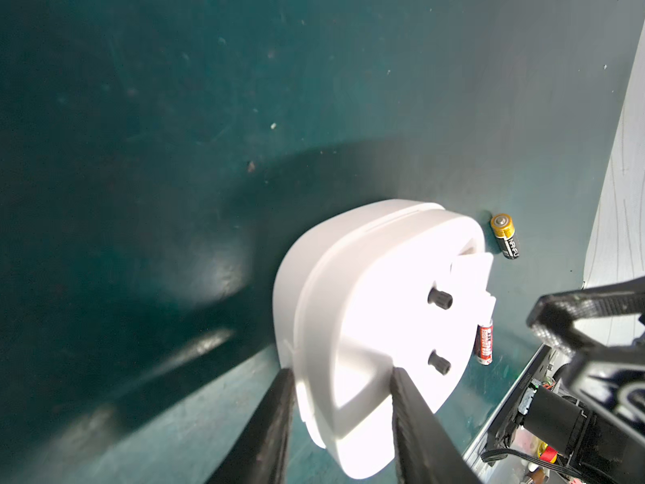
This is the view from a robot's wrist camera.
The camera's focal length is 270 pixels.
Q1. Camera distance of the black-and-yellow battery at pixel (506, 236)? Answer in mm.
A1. The black-and-yellow battery at pixel (506, 236) lies at roughly 199 millimeters from the camera.

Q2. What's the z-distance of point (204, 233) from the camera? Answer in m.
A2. Point (204, 233) appears at a camera distance of 0.081 meters.

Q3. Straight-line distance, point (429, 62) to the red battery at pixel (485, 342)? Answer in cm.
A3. The vector from point (429, 62) to the red battery at pixel (485, 342) has a length of 20.9 centimeters.

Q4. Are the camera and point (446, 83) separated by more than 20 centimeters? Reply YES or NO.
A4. NO

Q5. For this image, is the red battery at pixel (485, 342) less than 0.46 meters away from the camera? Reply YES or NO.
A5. YES

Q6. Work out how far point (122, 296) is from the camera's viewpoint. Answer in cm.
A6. Measured from the camera, point (122, 296) is 7.4 centimeters away.

